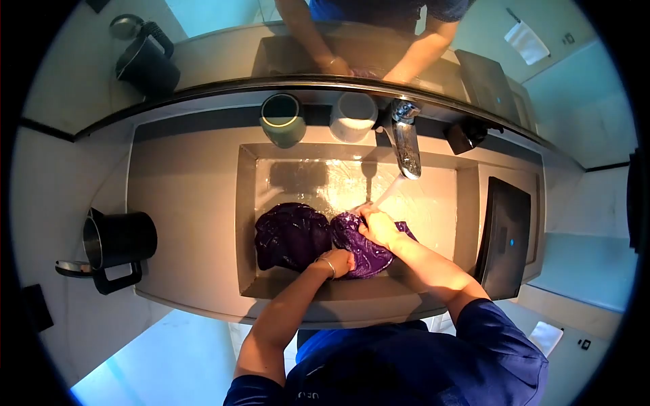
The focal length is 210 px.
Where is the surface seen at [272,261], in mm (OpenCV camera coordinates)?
(-141, 158, 511)

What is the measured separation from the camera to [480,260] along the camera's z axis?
43.2cm

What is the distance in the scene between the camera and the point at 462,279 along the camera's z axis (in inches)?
11.67

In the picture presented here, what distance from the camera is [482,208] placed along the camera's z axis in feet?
1.483

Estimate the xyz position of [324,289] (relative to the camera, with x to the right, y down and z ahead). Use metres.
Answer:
(-0.005, 0.210, 0.463)

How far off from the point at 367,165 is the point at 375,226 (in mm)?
174

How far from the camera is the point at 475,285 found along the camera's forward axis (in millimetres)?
274

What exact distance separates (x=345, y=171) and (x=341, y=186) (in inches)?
1.62

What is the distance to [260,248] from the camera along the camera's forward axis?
510 mm

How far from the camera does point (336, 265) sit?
438mm

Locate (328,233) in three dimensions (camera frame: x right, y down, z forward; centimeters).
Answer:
(0.5, 8.4, 53.4)

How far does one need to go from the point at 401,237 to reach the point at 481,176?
0.301 metres

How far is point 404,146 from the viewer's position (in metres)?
0.313

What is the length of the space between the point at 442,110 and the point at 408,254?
13.55 inches

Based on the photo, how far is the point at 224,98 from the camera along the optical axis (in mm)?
346

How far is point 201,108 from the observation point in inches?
14.11

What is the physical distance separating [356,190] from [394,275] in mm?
262
